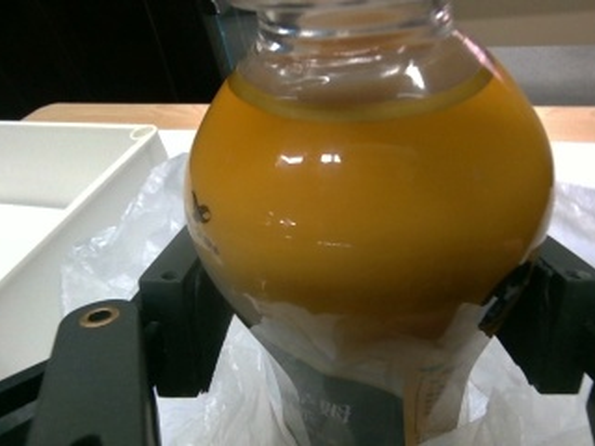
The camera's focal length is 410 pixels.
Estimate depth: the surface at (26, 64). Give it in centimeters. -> 127.6 cm
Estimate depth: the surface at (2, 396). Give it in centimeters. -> 6.6 cm
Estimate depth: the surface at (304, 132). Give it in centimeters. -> 5.7 cm
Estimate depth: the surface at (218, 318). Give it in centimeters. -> 8.9 cm
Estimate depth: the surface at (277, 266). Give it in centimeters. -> 5.7 cm
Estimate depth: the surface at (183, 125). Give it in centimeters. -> 50.2 cm
